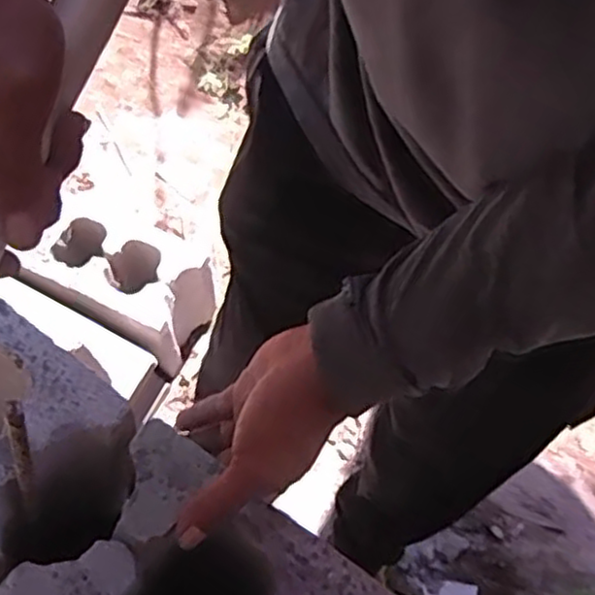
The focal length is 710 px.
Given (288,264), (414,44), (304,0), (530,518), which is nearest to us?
(414,44)

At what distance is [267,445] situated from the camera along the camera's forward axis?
414 millimetres

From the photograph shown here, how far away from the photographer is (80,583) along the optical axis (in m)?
0.394

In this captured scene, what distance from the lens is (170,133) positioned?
167.8cm

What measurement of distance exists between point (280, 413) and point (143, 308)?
69.6cm

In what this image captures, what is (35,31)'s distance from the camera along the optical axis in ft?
1.003

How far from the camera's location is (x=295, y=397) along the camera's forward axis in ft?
1.367

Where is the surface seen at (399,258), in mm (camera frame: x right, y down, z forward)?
(53, -21, 412)

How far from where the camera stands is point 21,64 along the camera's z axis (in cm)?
29.8

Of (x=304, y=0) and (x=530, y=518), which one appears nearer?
(x=304, y=0)

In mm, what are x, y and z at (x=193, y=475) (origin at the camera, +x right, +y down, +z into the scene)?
(-68, 116, 453)

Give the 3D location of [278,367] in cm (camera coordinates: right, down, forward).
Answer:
(-1.4, 4.3, 43.6)

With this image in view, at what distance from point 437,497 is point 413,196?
53.8 centimetres

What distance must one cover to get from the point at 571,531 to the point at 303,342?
3.308 ft

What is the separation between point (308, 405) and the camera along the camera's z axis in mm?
414

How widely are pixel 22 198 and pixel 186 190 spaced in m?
1.333

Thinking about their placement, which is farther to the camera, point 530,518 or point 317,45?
point 530,518

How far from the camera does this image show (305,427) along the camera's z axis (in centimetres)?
41.3

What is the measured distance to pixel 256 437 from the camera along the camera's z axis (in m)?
0.416

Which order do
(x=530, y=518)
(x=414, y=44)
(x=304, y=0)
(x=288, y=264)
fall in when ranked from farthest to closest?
(x=530, y=518) > (x=288, y=264) > (x=304, y=0) > (x=414, y=44)

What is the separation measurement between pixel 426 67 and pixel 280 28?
218 millimetres

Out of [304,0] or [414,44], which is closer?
[414,44]

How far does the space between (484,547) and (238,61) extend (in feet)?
4.070
